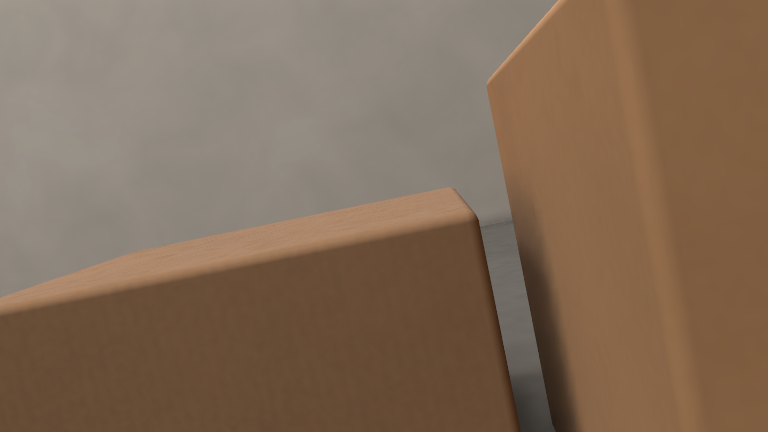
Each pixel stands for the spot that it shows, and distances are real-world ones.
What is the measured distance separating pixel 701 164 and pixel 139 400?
417 mm

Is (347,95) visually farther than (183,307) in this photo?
Yes

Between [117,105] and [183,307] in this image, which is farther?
[117,105]

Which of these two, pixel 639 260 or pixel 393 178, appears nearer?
pixel 639 260

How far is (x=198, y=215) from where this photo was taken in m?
2.391

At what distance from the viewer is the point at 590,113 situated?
27.3 centimetres

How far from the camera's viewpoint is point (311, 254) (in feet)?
1.569

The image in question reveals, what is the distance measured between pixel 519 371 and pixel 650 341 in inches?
23.99

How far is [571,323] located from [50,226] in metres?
2.382

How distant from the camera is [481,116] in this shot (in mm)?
2304

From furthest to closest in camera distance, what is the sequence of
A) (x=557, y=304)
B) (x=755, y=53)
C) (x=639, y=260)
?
(x=557, y=304) → (x=639, y=260) → (x=755, y=53)

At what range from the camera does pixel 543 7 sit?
2.260 metres

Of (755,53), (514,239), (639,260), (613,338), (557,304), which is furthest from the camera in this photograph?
(514,239)

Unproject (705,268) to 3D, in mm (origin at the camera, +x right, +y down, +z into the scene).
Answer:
(106, 17, 227)

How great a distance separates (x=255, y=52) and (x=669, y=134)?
7.325ft

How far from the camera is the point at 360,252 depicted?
0.476 metres

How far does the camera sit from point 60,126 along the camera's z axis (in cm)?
239.1

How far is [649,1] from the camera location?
220 mm

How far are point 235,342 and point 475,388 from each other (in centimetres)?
17.2

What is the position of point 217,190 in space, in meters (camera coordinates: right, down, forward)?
(-0.575, -0.088, 2.379)

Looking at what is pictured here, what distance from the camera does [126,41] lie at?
2.350 m

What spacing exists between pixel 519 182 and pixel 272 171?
6.221ft

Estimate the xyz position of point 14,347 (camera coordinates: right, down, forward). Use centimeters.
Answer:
(-26.7, 9.5, 49.7)
